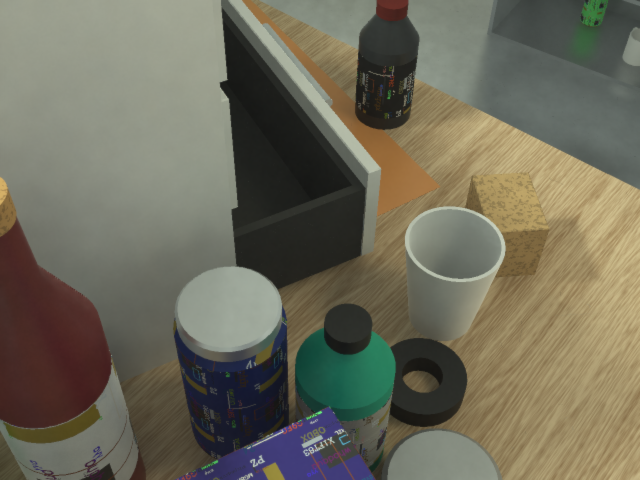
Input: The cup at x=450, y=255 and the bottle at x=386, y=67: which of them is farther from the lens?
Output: The bottle is more distant.
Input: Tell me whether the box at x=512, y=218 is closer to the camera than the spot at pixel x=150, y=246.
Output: No.
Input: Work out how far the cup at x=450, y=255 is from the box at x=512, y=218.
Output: ~62 millimetres
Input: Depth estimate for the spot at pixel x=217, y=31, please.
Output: About 511 millimetres from the camera.
